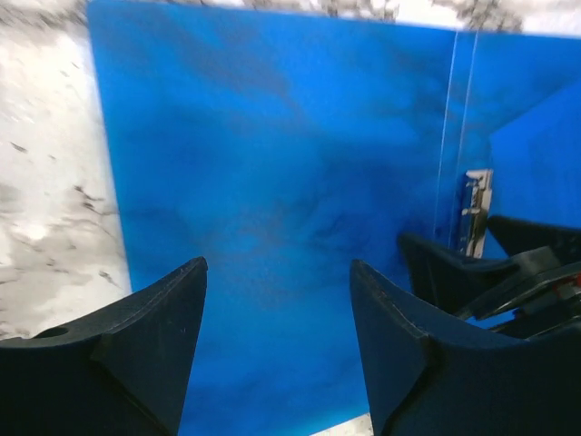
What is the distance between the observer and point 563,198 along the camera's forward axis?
0.348 m

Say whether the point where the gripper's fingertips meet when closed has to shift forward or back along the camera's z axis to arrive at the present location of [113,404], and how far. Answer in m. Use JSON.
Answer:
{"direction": "back", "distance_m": 0.077}

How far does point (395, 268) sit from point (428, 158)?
0.092 m

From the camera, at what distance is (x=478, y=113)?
282 millimetres

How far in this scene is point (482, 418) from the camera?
53 millimetres

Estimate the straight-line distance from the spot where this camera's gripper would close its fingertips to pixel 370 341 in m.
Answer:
0.053

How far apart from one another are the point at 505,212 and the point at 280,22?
25.6 cm

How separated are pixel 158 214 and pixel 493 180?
0.274 meters

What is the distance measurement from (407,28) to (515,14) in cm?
10.0

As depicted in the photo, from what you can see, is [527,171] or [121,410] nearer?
[121,410]

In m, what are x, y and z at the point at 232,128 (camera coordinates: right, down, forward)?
(-0.037, -0.057, 0.218)

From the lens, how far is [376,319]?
0.103 meters

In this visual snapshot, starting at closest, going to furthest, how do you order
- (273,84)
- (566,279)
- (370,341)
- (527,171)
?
(370,341) → (566,279) → (273,84) → (527,171)

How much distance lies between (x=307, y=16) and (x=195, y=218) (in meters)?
0.142

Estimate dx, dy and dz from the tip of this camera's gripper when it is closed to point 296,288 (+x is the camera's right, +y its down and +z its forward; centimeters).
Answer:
(0.9, 3.0, 11.7)

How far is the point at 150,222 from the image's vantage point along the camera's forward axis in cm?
21.5

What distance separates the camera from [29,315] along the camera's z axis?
205 mm

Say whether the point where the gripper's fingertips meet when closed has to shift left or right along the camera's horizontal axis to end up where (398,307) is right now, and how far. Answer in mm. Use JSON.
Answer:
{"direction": "right", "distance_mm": 34}

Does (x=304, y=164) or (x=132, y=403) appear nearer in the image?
(x=132, y=403)

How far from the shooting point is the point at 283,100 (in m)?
0.224

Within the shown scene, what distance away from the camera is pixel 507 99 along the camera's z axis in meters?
0.287

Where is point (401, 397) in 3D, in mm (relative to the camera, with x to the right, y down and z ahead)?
(25, 40, 80)

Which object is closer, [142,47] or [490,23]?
[142,47]

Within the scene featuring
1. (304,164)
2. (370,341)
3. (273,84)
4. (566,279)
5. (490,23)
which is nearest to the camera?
(370,341)

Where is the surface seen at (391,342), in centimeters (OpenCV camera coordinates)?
(2.4, 3.0, 8.8)

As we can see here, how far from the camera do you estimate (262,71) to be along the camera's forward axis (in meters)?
0.215
